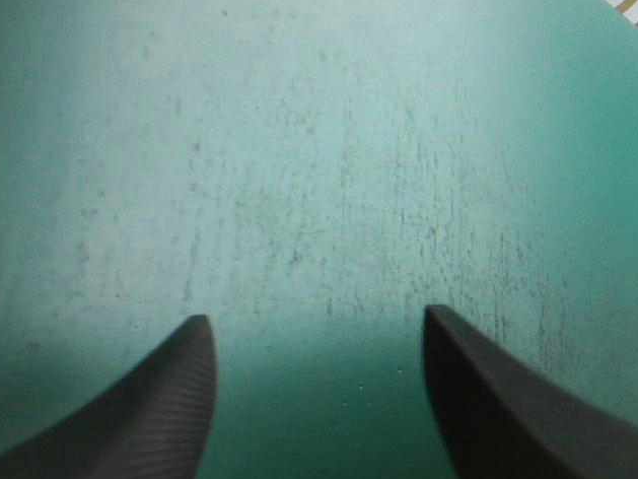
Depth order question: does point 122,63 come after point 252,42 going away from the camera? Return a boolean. false
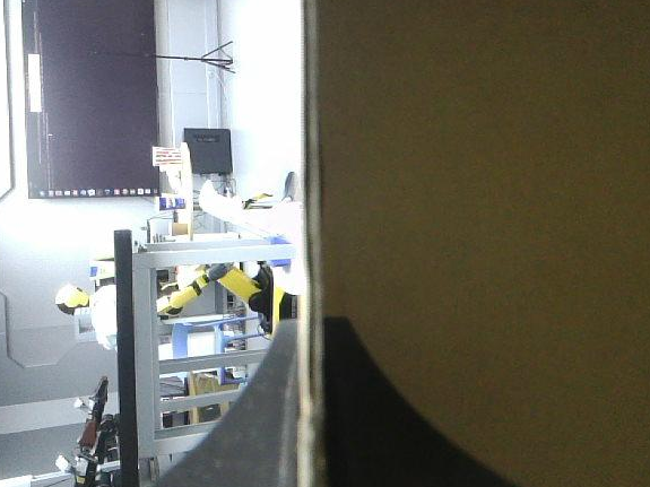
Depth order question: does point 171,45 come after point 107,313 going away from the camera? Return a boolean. true
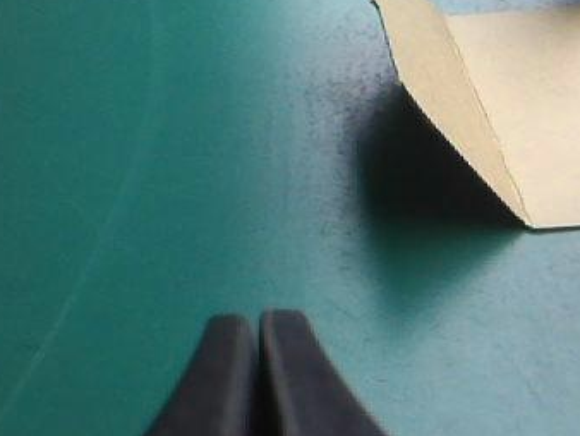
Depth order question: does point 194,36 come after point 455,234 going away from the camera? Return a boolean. true
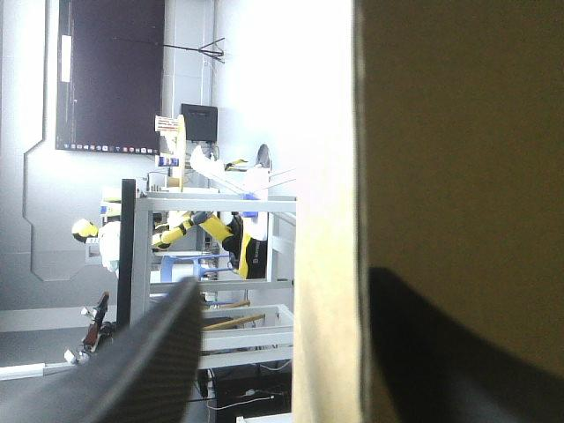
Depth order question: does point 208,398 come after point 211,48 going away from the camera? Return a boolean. false
